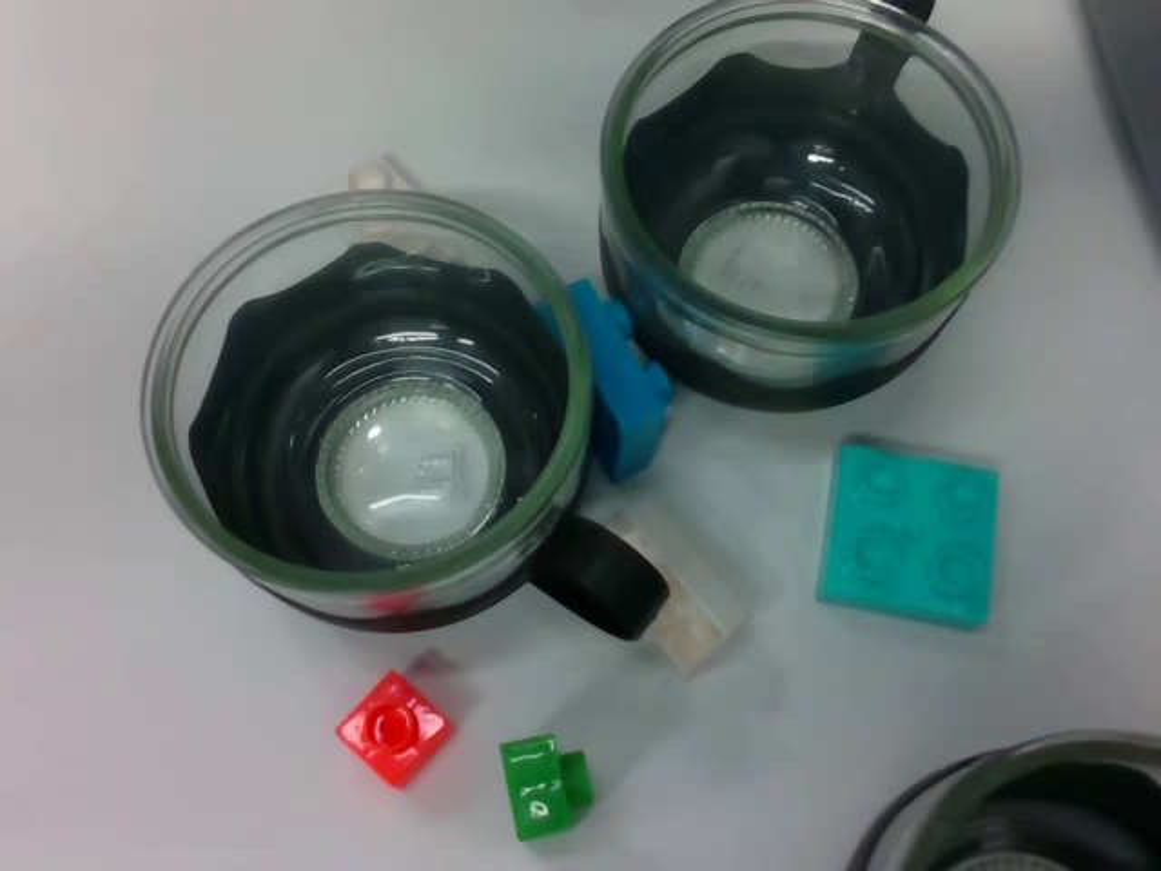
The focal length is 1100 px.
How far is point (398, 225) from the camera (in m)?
0.207
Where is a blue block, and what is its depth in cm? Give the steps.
Position in the image: (913, 518)
Opposite edges: (830, 521), (992, 551)
Size in the image = √((992 − 830)² + (551 − 521)²) = 165 px
Physical size ≈ 3.2 cm
Depth = focal length × physical size ÷ size in the image = 1100 × 3.2 ÷ 165 = 21.3 cm
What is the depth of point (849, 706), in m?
0.216
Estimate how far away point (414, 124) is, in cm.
25.9
